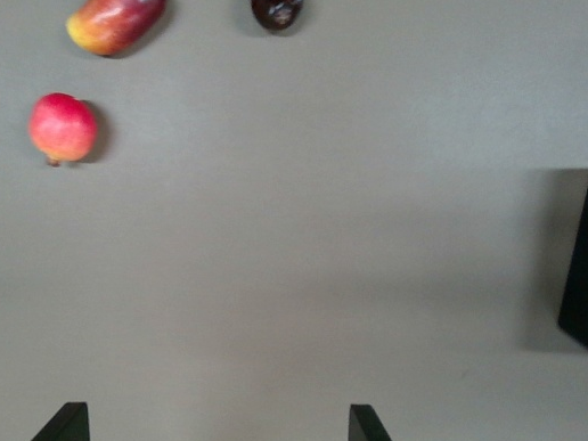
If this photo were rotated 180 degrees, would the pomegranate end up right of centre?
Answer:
Yes.
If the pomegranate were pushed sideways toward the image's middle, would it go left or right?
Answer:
Right.
